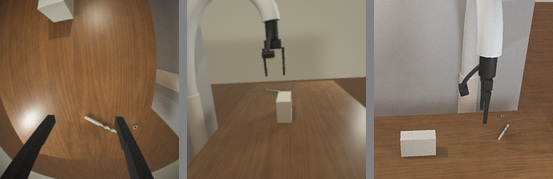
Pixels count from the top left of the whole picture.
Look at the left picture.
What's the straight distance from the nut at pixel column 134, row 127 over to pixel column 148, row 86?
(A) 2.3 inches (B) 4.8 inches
B
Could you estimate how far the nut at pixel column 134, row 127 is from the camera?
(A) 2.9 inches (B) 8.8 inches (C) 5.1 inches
B
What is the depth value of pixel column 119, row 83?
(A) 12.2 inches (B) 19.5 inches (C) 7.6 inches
C
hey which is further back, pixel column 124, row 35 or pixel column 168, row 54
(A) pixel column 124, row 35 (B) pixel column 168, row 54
B
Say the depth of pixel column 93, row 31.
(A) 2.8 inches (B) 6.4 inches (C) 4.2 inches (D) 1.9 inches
B
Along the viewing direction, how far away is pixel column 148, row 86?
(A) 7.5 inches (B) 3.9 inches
A
